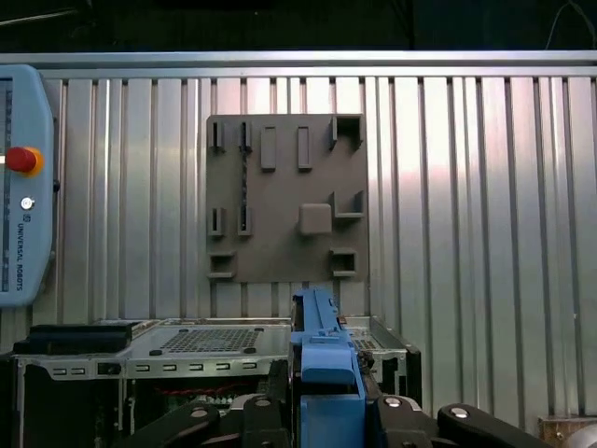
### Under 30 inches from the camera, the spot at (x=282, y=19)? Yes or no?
No.

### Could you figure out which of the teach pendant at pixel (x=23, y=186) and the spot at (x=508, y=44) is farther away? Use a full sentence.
Out of the teach pendant at pixel (x=23, y=186) and the spot at (x=508, y=44), the one further from the camera is the spot at (x=508, y=44).

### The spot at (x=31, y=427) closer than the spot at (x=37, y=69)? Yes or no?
Yes.

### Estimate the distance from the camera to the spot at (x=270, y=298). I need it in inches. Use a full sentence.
From the viewpoint of this photo, the spot at (x=270, y=298) is 18.7 inches away.

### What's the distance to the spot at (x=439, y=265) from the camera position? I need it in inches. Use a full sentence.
The camera sees the spot at (x=439, y=265) at a depth of 19.0 inches.

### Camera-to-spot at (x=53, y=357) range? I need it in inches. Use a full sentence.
Seen from the camera, the spot at (x=53, y=357) lies at a depth of 12.2 inches.

